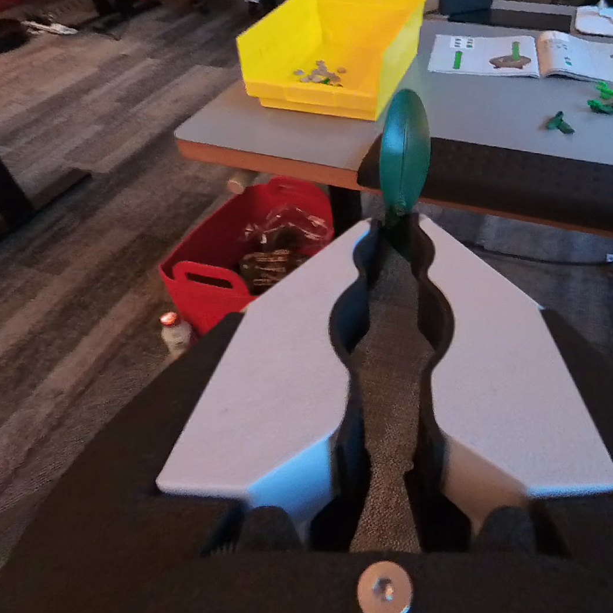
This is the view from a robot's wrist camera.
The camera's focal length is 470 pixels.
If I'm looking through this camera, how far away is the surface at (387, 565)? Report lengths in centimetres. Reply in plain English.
About 5.5cm.
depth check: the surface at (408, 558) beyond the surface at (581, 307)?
No
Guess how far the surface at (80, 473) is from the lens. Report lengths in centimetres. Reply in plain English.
Estimated at 7.6cm.
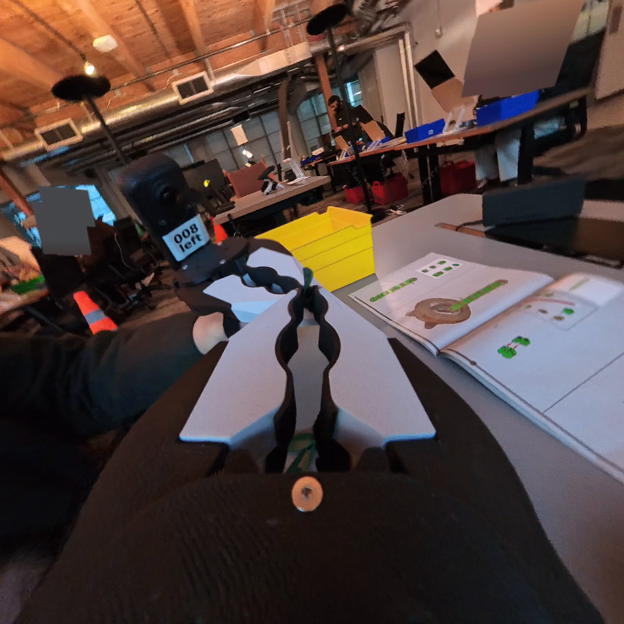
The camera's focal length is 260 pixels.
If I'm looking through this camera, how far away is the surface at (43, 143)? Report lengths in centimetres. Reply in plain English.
About 484.1cm.
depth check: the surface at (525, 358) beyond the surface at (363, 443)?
Yes
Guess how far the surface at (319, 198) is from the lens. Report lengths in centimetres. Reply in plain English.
Estimated at 177.7cm.
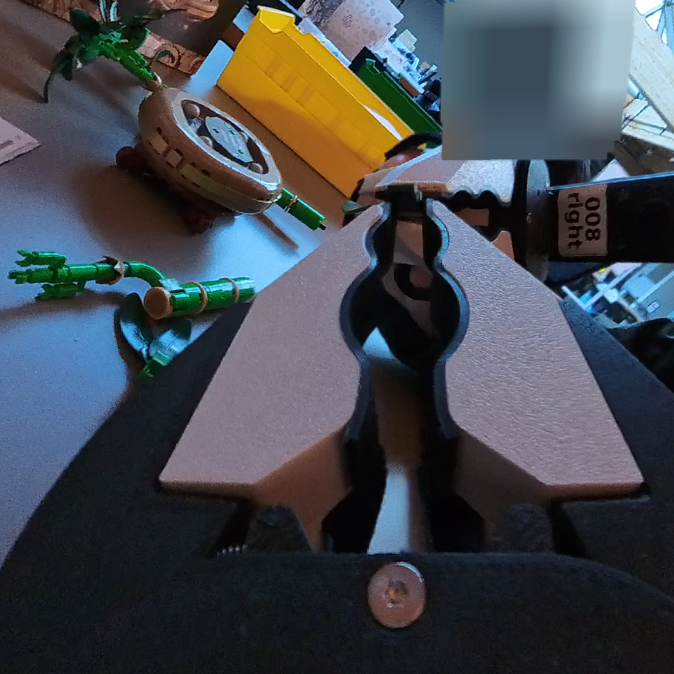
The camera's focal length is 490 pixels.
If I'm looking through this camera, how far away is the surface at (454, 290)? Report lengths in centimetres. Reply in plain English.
About 9.5cm.
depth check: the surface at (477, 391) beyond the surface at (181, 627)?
Yes
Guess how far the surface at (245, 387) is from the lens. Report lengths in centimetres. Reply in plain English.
Estimated at 8.4cm.
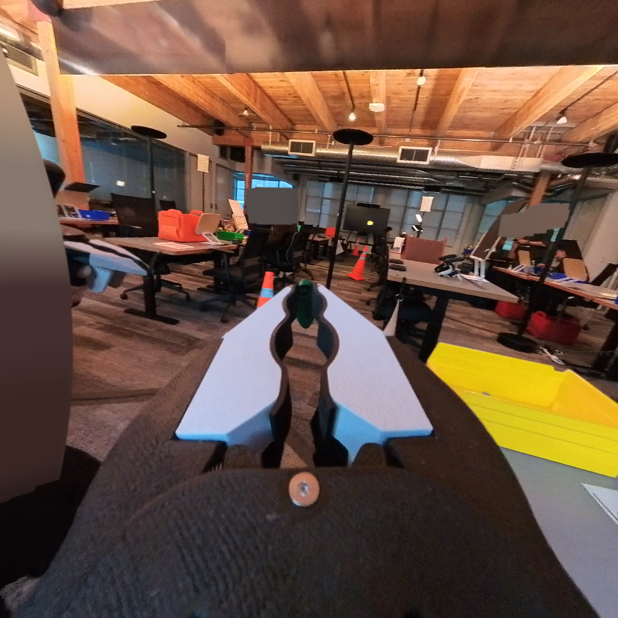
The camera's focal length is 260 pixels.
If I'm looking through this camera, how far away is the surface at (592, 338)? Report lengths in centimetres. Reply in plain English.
About 360.9cm.
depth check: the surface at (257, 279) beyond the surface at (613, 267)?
No
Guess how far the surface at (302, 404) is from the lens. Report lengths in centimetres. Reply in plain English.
Estimated at 157.6cm.
